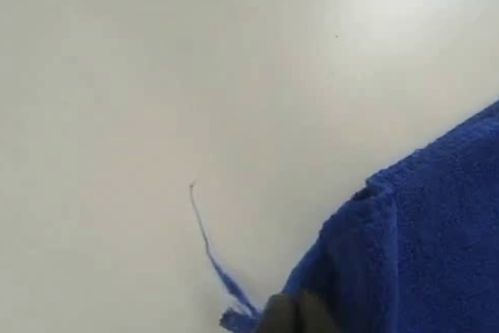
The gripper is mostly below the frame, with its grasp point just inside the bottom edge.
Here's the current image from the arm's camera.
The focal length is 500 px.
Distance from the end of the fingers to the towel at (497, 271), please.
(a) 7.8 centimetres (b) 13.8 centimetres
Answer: (a)
